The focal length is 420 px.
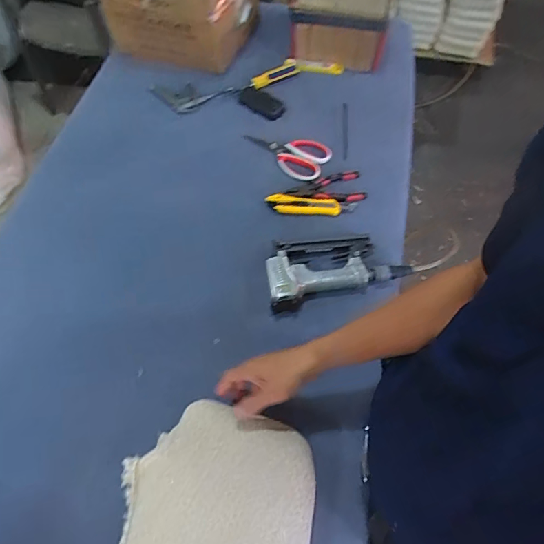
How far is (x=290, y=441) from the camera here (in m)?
0.560

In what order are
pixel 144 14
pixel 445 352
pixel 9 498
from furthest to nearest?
1. pixel 144 14
2. pixel 9 498
3. pixel 445 352

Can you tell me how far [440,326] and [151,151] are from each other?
2.301 ft

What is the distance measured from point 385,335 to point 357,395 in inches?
7.97

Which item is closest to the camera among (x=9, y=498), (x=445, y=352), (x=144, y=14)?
(x=445, y=352)

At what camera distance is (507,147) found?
1745 mm

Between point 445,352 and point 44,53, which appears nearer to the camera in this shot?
point 445,352

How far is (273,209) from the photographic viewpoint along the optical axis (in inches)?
31.18

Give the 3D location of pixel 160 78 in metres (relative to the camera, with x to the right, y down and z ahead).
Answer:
(-0.261, -0.453, 0.974)

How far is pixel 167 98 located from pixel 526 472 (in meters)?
0.964

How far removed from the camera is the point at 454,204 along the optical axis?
1.705 metres

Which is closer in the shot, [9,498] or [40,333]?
[9,498]

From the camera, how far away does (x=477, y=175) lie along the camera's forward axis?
172.3cm

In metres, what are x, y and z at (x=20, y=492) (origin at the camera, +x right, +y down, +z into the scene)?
(-0.414, 0.362, 0.682)

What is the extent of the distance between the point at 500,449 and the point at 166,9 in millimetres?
962

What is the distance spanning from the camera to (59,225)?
2.641ft

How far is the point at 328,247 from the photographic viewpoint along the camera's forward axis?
2.462 feet

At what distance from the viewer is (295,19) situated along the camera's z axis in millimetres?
865

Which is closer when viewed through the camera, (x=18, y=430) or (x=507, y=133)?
(x=18, y=430)

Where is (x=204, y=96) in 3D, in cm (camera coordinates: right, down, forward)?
(-15.2, -39.5, 93.2)

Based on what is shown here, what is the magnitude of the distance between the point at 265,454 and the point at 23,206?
0.652 m

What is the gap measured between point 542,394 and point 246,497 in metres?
0.408

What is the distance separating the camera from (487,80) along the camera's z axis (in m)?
1.822
